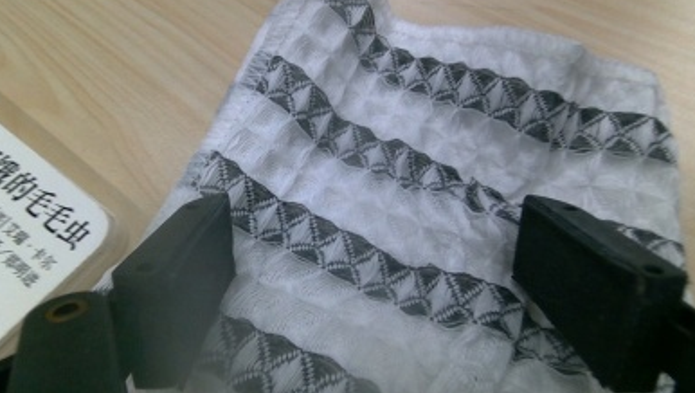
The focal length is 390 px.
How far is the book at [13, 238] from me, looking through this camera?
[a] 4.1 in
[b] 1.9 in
a
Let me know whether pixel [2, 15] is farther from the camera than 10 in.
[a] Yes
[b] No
b
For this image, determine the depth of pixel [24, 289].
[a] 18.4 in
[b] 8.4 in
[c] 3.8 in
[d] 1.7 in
c
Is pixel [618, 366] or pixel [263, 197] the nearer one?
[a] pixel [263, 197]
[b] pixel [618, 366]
b
